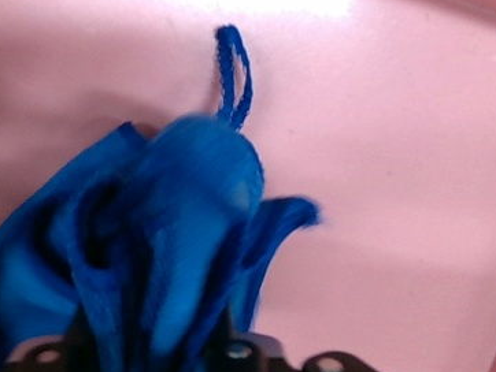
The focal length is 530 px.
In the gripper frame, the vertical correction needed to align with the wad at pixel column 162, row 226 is 37 millimeters up.
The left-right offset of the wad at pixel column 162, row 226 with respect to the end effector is 4 millimeters to the right.
